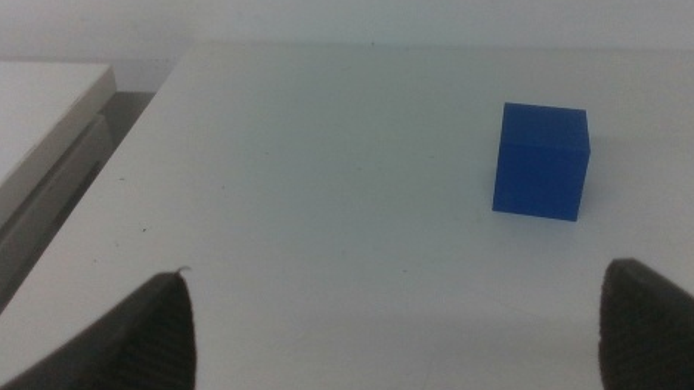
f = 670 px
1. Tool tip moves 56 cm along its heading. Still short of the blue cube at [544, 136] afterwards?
No.
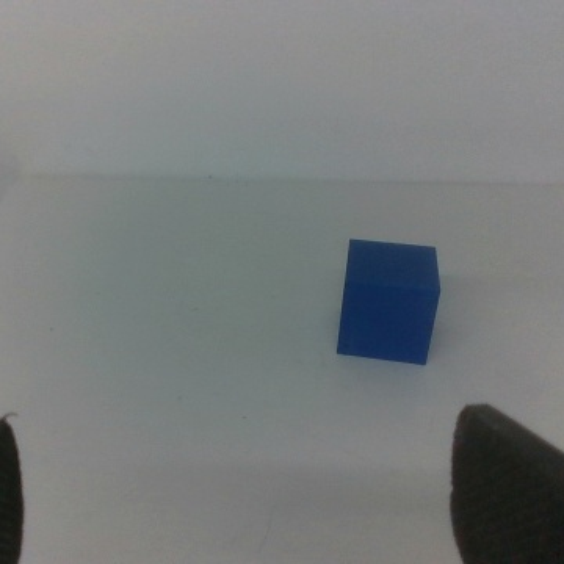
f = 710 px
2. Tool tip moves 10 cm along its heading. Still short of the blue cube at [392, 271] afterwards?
Yes.
